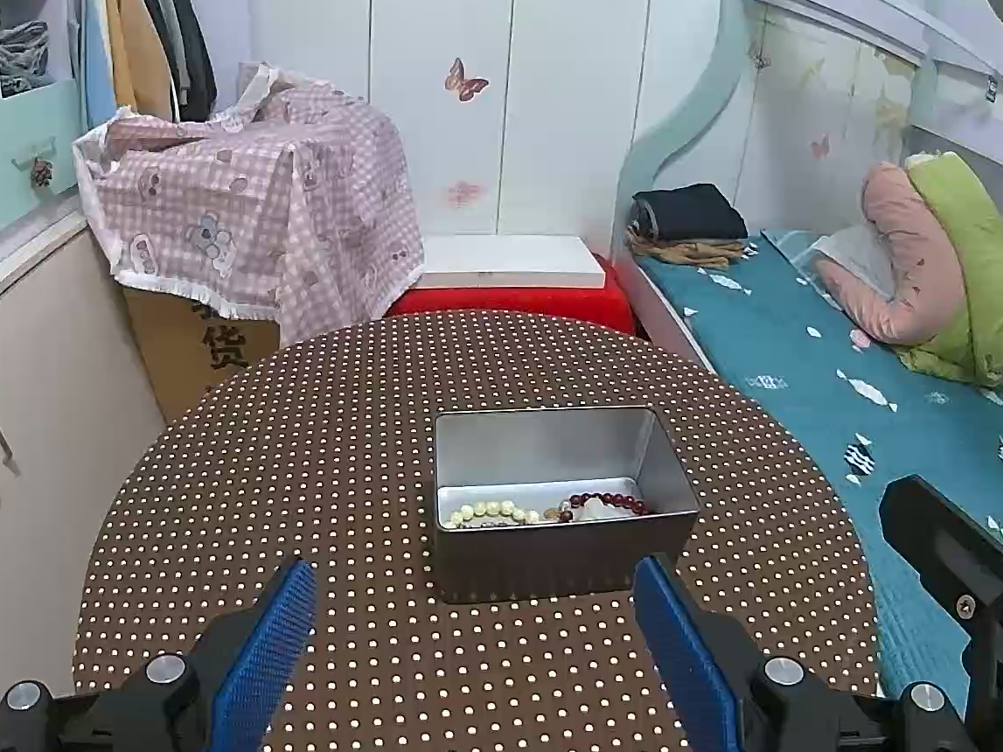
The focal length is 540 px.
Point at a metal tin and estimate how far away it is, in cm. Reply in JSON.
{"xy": [563, 564], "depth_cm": 29.0}
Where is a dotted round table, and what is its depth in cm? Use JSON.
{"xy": [389, 713], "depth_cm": 25.2}
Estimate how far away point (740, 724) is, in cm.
6.4
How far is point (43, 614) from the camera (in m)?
0.649
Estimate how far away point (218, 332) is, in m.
1.018
